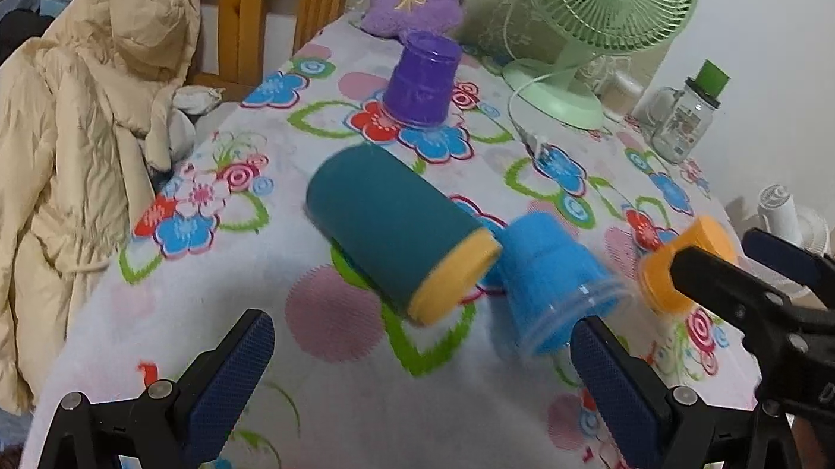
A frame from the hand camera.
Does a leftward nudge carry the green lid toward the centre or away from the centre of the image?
toward the centre
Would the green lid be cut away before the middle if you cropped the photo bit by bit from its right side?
yes
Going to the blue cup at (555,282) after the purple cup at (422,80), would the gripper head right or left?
right
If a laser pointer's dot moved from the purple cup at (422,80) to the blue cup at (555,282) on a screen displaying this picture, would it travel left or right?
right
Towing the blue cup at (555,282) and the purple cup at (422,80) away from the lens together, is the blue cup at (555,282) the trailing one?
yes
